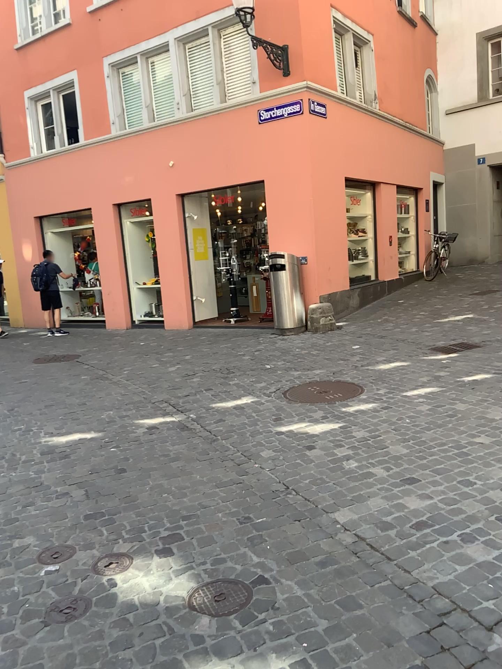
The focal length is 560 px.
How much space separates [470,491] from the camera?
2.88 metres

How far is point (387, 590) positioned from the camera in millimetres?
2174

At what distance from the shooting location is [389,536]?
257 cm

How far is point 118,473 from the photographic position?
11.8 feet

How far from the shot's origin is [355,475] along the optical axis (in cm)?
327

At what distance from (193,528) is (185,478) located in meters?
0.67

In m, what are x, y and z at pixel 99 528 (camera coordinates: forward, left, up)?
(2.84, 0.77, -0.99)

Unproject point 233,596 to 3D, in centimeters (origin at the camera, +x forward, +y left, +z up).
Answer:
(220, 8, -104)

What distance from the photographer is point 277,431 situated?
4.23 meters

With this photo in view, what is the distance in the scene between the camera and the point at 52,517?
118 inches

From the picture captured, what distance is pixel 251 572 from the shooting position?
236 centimetres

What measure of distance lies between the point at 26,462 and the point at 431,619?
294 centimetres

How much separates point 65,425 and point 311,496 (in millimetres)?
2575

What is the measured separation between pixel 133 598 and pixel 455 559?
133 centimetres

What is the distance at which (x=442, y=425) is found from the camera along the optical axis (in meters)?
3.90

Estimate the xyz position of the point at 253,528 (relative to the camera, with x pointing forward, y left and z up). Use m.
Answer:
(2.76, -0.01, -0.96)
